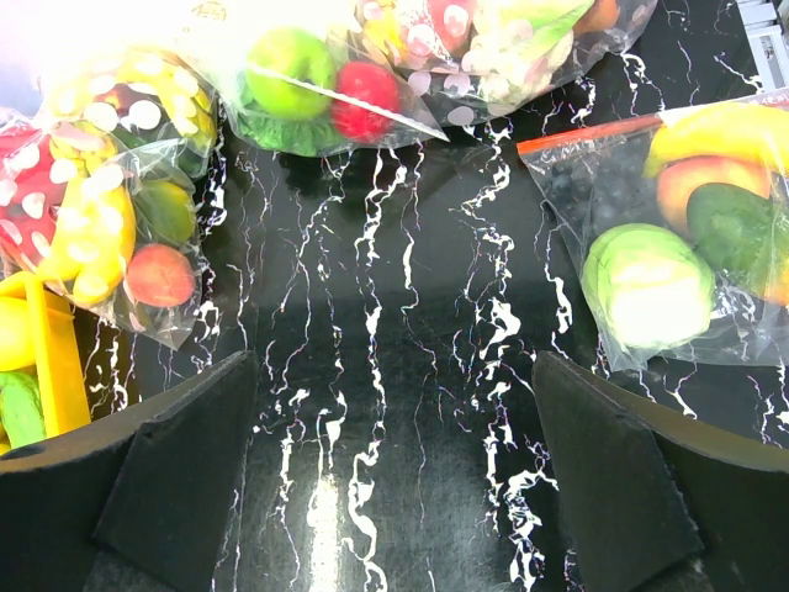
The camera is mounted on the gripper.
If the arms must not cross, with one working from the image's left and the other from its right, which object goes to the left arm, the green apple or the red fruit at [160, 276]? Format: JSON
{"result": "the red fruit"}
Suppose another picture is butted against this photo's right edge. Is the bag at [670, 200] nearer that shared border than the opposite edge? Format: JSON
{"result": "yes"}
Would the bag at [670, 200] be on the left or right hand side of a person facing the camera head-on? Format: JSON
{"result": "left"}
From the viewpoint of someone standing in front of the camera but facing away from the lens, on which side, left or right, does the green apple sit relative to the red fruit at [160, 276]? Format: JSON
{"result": "right"}
